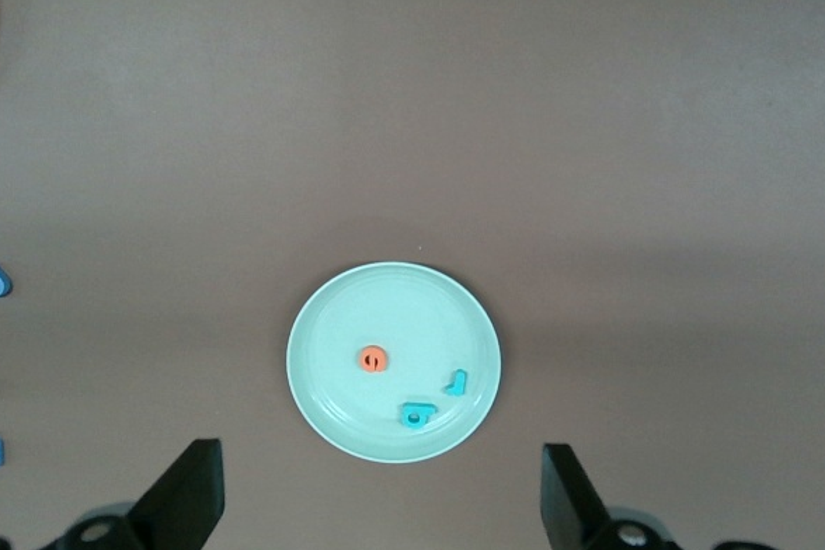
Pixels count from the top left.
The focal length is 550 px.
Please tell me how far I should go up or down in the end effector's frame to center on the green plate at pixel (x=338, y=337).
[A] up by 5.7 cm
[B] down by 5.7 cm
[B] down by 5.7 cm
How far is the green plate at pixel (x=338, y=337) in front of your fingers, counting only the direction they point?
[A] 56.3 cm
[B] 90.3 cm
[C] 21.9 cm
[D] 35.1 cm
[D] 35.1 cm
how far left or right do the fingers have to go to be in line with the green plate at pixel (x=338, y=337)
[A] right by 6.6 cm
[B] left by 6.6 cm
[B] left by 6.6 cm
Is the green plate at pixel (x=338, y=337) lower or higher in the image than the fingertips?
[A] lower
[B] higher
[B] higher
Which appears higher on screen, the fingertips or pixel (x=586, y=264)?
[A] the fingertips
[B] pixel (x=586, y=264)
[B] pixel (x=586, y=264)
